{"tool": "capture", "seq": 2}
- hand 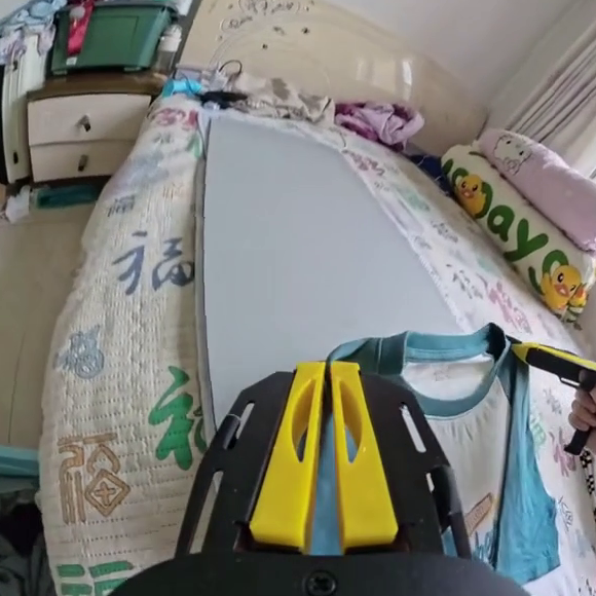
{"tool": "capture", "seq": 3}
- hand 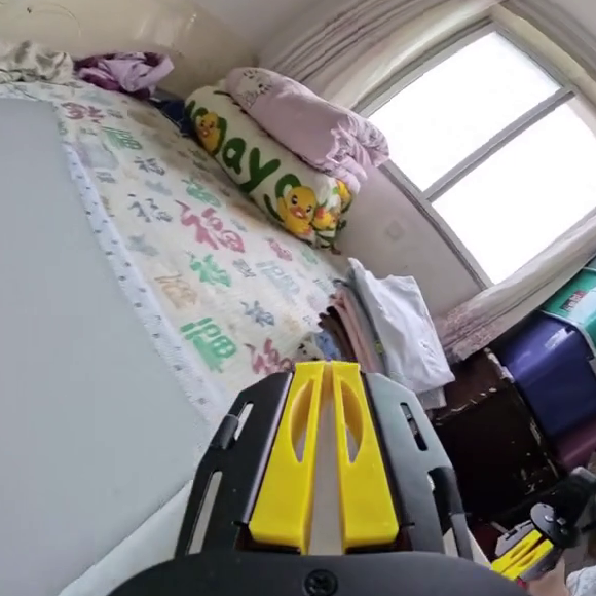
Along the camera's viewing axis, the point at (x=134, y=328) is 38.1 cm out.
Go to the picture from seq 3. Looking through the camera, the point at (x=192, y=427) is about 33.2 cm away.
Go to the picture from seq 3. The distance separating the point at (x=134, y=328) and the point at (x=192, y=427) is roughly 16.6 cm.
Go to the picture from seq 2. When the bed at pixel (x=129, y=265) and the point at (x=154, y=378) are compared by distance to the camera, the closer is the point at (x=154, y=378).
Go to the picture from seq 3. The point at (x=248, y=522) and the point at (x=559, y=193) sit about 204.3 cm from each other.
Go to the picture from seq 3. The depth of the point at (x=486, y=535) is 69.5 cm.
